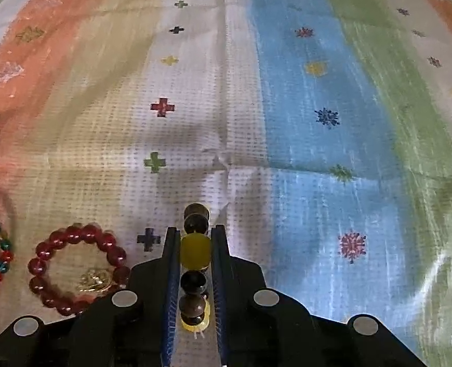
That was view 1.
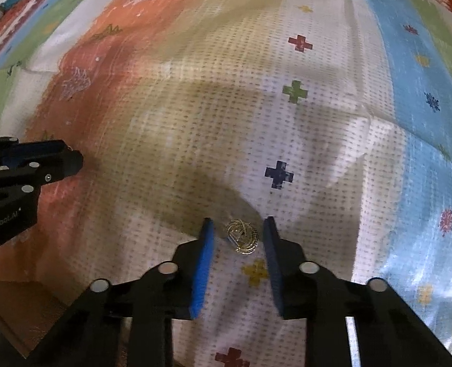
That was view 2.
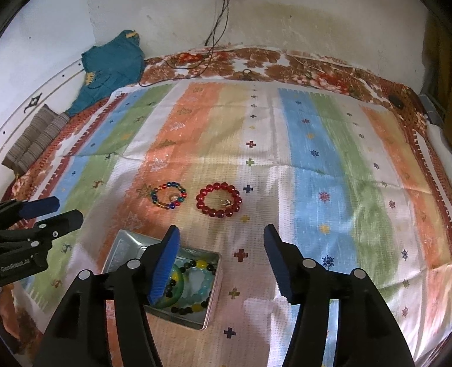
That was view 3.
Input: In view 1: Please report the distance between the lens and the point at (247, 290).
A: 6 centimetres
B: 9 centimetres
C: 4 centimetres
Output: B
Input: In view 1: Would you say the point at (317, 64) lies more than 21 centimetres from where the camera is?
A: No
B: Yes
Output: B
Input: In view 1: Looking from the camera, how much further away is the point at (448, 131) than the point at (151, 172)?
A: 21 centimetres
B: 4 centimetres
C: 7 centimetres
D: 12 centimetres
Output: B
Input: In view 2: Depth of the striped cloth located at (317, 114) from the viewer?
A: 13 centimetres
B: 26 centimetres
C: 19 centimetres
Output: A
